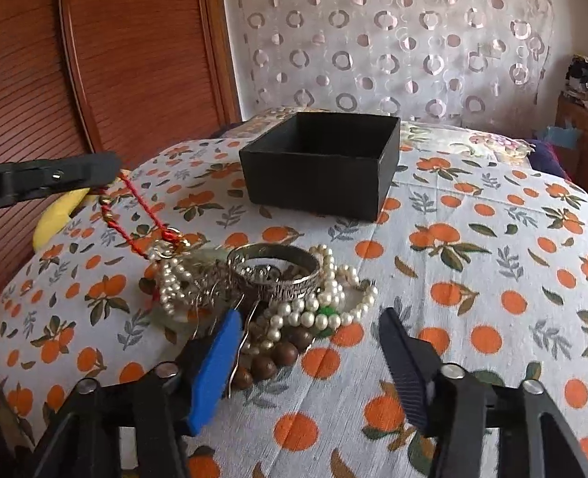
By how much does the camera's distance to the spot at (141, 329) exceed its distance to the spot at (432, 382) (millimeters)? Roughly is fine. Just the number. 110
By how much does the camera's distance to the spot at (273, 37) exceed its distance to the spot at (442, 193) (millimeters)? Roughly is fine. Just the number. 1543
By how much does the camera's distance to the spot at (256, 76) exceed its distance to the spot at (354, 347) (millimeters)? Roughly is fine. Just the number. 1902
